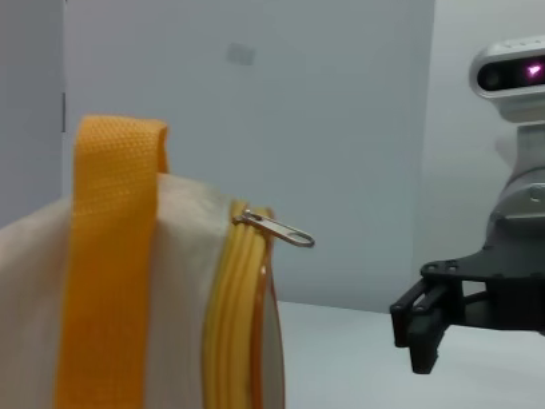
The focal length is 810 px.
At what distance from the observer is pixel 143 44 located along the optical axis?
2.947 feet

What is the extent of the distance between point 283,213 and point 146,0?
276mm

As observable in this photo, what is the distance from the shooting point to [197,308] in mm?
241

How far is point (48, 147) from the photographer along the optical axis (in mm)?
904

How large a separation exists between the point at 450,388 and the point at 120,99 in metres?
0.486

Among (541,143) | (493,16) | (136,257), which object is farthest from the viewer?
(493,16)

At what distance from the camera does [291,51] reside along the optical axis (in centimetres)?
87.9

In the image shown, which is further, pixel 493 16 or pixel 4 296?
pixel 493 16

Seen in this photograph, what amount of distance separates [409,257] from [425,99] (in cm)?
17.2

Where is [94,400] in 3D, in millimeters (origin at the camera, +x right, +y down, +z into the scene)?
(-54, 59, 243)

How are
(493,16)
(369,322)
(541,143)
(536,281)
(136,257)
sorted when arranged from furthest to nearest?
(493,16) > (369,322) > (541,143) > (536,281) > (136,257)

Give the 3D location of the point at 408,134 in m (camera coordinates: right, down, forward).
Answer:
(0.145, -0.075, 0.878)

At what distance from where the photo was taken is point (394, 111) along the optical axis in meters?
0.875

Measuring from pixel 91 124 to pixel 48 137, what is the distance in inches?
26.77

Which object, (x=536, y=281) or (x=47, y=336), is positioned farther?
(x=536, y=281)

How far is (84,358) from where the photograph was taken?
9.58 inches

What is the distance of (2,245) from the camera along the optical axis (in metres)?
0.259

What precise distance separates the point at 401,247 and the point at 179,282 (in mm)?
675

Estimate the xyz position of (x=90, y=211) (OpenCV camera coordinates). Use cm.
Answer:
(-5.4, 0.2, 24.2)

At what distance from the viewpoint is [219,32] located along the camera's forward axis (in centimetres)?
88.5

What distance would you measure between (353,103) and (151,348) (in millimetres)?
663

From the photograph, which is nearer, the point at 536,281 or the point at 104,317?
the point at 104,317

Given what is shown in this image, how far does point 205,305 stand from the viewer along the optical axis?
24.1 cm
